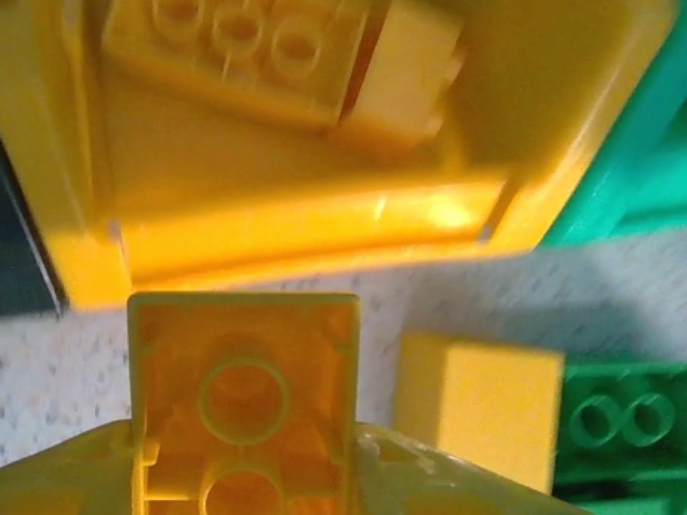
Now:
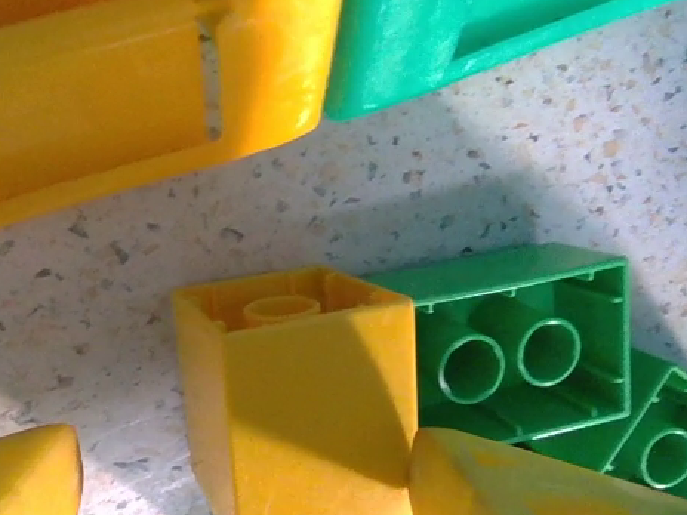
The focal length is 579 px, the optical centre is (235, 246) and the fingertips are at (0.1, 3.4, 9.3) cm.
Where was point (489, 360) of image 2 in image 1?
[602, 422]
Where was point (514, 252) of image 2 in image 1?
[624, 359]
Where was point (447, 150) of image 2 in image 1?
[587, 283]
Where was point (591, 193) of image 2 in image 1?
[680, 332]
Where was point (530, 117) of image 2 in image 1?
[643, 274]
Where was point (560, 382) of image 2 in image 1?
[649, 446]
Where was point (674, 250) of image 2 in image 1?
out of view
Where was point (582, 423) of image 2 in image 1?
[667, 477]
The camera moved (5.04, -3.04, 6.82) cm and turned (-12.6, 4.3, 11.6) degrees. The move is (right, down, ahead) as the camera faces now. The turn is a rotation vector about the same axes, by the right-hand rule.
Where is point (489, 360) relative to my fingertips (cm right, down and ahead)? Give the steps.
Same point in image 1: (602, 422)
Lens distortion: small
Without the rotation = (602, 422) rotated by (12.6, -4.3, -11.6) degrees = (548, 219)
Parallax in y = 219 - 360 = -141 px
Pixels from centre = 219 - 246 = -27 px
Depth = (focal length * move down - pixels from centre * move ahead) / parallax = (579 * (-3.04) - (-27) * 6.82) / (-141) = (-1760.16 - (-184.14)) / (-141) = -1576.02 / (-141) = 11.2 cm
Right of the camera = (x - centre x) * depth / focal length = (489 - 235) * 11.2 / 579 = 4.9 cm
Down from the camera = (y - centre y) * depth / focal length = (360 - 246) * 11.2 / 579 = 2.2 cm
Offset = (right, down, depth) - fingertips = (4.9, 2.2, 11.2) - (0.1, 3.4, 9.3) = (4.8, -1.2, 1.9) cm
Would the fingertips close on that exact spot? no
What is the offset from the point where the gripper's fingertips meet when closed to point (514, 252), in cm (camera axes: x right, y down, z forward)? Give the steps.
Same point in image 1: (624, 359)
Lens distortion: small
Without the rotation = (624, 359) rotated by (12.6, -4.3, -11.6) degrees = (564, 157)
Parallax in y = 157 - 252 = -95 px
Pixels from centre = 157 - 246 = -89 px
Depth = (focal length * move down - pixels from centre * move ahead) / parallax = (579 * (-3.04) - (-89) * 6.82) / (-95) = (-1760.16 - (-606.98)) / (-95) = -1153.18 / (-95) = 12.1 cm
Right of the camera = (x - centre x) * depth / focal length = (514 - 235) * 12.1 / 579 = 5.8 cm
Down from the camera = (y - centre y) * depth / focal length = (252 - 246) * 12.1 / 579 = 0.1 cm
Offset = (right, down, depth) - fingertips = (5.8, 0.1, 12.1) - (0.1, 3.4, 9.3) = (5.7, -3.3, 2.8) cm
Would the fingertips close on that exact spot? no
